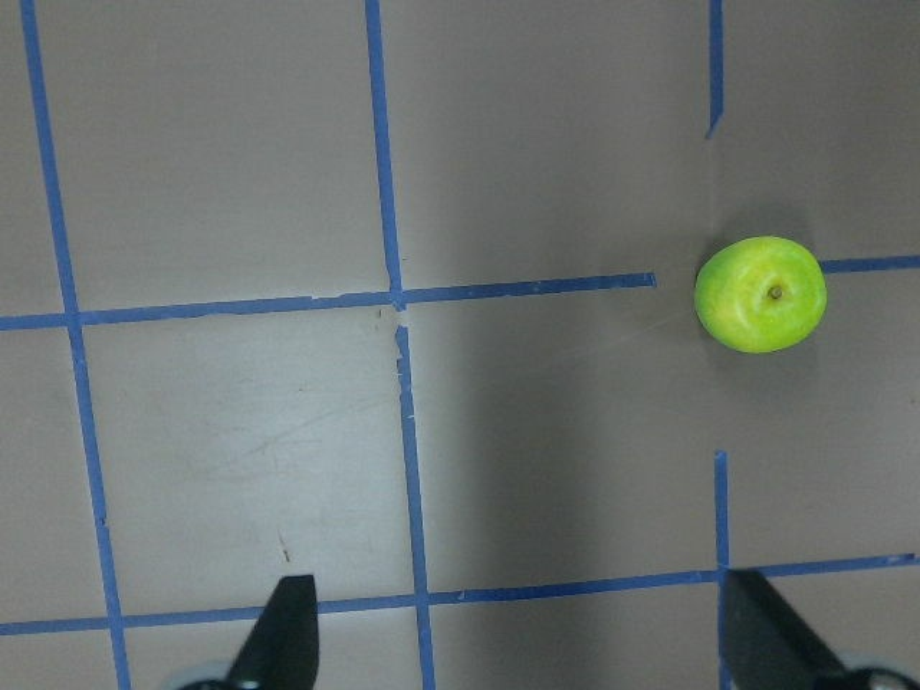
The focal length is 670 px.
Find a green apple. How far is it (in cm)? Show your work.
Pixel: (762, 291)
Edges: (760, 237), (760, 351)
Apparent span = 351 - 237 = 114 px
True span ≈ 7.6 cm
Depth = focal length · true span / apparent span = 670 · 7.6 / 114 = 44.7 cm
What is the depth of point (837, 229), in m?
0.498
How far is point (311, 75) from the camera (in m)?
0.474
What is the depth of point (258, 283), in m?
0.492
